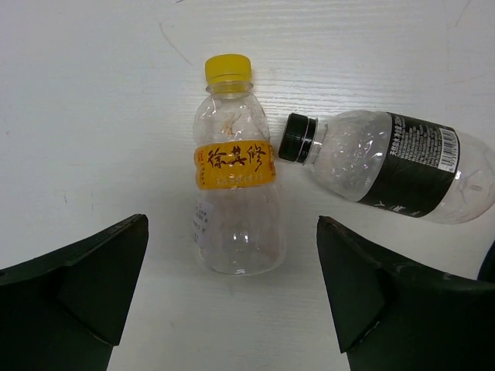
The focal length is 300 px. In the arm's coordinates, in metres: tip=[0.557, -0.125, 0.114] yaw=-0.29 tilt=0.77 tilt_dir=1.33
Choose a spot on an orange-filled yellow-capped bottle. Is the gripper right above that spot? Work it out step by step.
Orange-filled yellow-capped bottle: pixel (237, 231)
Going straight down, the gripper lands at: (238, 204)
Offset right in the picture ~ 0.000 m
Offset up in the picture ~ -0.018 m
Picture right, in the arm's axes = (cos(yaw), sin(yaw)) = (cos(-0.29), sin(-0.29)) = (0.958, -0.286)
Picture up, in the arm's axes = (-sin(yaw), cos(yaw)) = (0.286, 0.958)
Move = offset right * picture right + offset up * picture up = 0.000 * (0.958, -0.286) + (-0.018) * (0.286, 0.958) = (-0.005, -0.017) m
Goal = tip + move = (0.557, -0.125) + (-0.005, -0.017) = (0.552, -0.142) m
Length of the move = sqrt((-0.005)**2 + (-0.017)**2) = 0.018 m
Lined up (within 0.02 m)? 0.018 < 0.02, so yes
